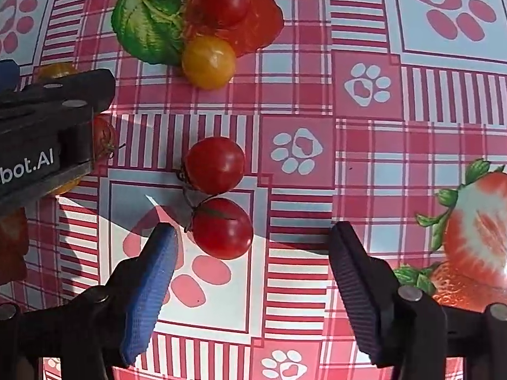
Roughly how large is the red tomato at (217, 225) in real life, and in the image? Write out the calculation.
Physical size: about 2.3 cm
Endpoints: (192, 217), (252, 238)
Size in pixels = sqrt((252 - 192)^2 + (238 - 217)^2) = 64 px
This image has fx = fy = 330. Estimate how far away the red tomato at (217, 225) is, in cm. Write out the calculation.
Depth = focal length * physical size / size in pixels = 330 * 2.3 / 64 = 11.9 cm
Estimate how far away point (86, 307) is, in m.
0.066
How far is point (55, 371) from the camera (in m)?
0.135
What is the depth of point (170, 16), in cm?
14.4
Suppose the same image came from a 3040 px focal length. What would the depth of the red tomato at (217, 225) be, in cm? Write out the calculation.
Depth = focal length * physical size / size in pixels = 3040 * 2.3 / 64 = 109.2 cm
